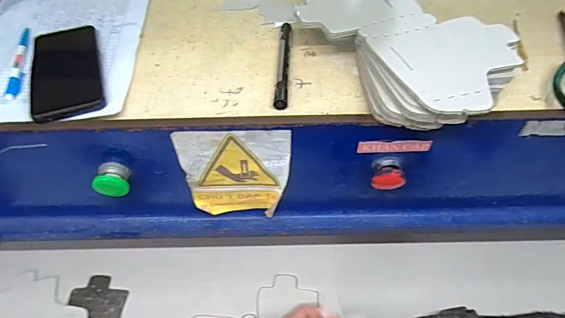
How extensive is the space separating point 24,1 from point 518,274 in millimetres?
874

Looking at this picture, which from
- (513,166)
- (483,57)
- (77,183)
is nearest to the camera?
(483,57)

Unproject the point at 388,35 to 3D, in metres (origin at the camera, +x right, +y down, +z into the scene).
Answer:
(0.116, -0.135, 0.427)

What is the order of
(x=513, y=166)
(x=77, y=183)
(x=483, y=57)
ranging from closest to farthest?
(x=483, y=57), (x=513, y=166), (x=77, y=183)

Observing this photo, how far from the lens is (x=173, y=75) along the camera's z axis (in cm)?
46.7

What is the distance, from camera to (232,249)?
648 mm

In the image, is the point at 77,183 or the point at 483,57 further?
the point at 77,183

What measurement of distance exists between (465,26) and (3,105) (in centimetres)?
52.3

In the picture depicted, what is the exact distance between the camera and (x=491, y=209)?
21.44 inches

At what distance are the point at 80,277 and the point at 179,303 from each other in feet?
0.576

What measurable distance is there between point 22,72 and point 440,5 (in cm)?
54.2

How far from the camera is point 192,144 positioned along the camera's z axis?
42.9 centimetres

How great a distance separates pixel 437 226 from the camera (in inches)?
21.85

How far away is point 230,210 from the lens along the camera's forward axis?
537mm

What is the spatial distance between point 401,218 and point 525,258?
0.918ft

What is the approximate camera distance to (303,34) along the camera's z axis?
20.07 inches

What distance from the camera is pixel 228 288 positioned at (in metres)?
0.623

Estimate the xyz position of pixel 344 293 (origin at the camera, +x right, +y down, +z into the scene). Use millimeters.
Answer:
(102, 221, 640)

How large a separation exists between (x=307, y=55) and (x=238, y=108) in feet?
0.387

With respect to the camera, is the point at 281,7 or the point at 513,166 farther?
the point at 281,7

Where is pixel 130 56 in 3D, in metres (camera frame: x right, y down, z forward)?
(-0.191, -0.129, 0.491)

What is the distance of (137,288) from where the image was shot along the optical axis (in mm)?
625

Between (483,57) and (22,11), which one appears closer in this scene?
(483,57)
